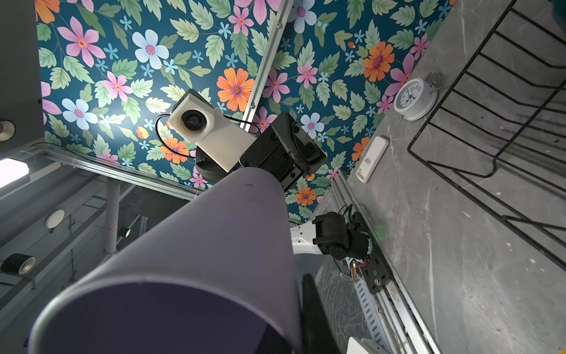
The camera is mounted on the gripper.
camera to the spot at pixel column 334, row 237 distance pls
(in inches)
17.1 in from the camera.
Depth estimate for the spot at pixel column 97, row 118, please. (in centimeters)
About 61.5 cm from the camera.
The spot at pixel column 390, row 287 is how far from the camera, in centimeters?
Roughly 41.9 cm.
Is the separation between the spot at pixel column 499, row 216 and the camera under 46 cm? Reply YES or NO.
YES
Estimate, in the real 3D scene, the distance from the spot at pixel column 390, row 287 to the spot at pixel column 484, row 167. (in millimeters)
I get 277 mm.
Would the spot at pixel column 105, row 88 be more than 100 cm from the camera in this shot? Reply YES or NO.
NO
